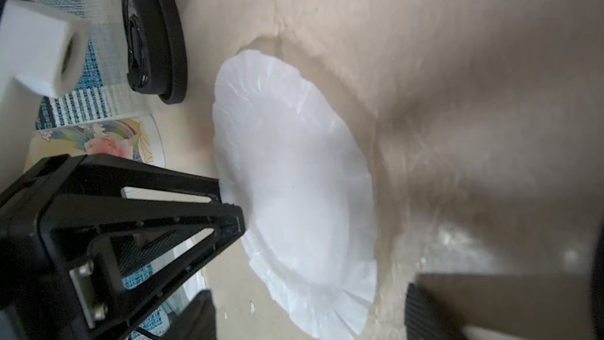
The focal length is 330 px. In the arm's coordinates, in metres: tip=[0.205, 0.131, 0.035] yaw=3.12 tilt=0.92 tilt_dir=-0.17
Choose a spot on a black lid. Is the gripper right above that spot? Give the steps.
Black lid: at (154, 36)
Where the gripper would land: (374, 271)
Offset right in the image ≈ -0.184 m
Offset up in the image ≈ 0.058 m
Image right, in the arm's axes = (cos(yaw), sin(yaw)) = (cos(3.12), sin(3.12)) = (-1.000, 0.022)
Image up, in the arm's axes = (-sin(yaw), cos(yaw)) = (-0.022, -1.000)
Move = offset right × image right + offset up × image up = -0.184 × (-1.000, 0.022) + 0.058 × (-0.022, -1.000) = (0.183, -0.062) m
Target = tip + move = (0.205, 0.131) + (0.183, -0.062) = (0.388, 0.069) m
Distance to move = √(0.183² + (-0.062)²) = 0.193 m
Lined up (within 0.02 m)? 0.193 ≥ 0.02, so no
